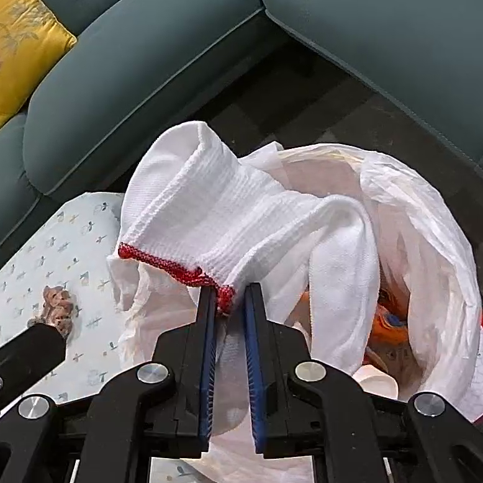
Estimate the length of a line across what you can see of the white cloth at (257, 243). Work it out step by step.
True size ≈ 9.0 cm
Edges: (122, 210), (378, 273)
Size in the image = √((378 - 122)² + (273 - 210)²) = 264 px
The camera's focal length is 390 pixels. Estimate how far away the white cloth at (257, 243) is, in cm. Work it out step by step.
Distance from the camera = focal length · true size / size in the image = 390 · 9.0 / 264 = 13.3 cm
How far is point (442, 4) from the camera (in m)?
0.399
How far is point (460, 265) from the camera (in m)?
0.190
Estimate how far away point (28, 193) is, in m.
0.844
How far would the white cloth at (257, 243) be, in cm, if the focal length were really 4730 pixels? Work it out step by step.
Distance from the camera = focal length · true size / size in the image = 4730 · 9.0 / 264 = 161.2 cm
